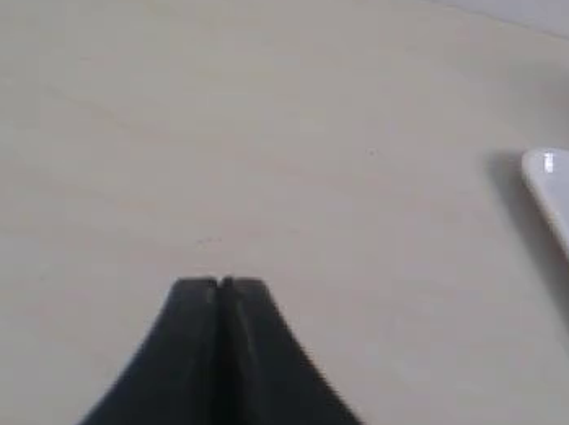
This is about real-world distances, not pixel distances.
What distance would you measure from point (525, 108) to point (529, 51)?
10.1 cm

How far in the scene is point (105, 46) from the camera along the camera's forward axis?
502 millimetres

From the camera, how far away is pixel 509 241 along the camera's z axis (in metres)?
0.474

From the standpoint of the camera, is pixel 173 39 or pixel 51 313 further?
pixel 173 39

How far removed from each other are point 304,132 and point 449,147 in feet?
0.335

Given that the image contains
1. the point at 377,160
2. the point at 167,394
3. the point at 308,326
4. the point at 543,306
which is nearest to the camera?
the point at 167,394

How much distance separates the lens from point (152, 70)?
1.637 feet

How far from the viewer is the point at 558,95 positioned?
63.8cm

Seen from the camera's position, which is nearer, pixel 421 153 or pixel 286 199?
pixel 286 199

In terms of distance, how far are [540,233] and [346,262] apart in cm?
13.7

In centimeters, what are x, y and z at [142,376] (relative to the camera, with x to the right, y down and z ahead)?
(-1.5, 1.8, 8.8)

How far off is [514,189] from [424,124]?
7.2cm

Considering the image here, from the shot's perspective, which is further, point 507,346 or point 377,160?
point 377,160

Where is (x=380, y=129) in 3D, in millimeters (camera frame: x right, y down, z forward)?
(63, -54, 526)

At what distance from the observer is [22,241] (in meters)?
0.357

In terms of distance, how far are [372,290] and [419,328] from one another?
0.028m

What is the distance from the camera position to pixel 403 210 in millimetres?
466

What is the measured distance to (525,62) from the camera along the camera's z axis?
66.6 cm

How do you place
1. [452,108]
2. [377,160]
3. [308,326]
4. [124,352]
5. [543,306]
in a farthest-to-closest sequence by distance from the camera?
1. [452,108]
2. [377,160]
3. [543,306]
4. [308,326]
5. [124,352]

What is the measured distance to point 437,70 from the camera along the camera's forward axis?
24.13 inches

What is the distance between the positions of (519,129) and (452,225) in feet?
0.473

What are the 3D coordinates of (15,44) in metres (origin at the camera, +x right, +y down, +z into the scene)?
(-0.164, -0.102, 0.471)

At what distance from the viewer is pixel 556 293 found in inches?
17.71
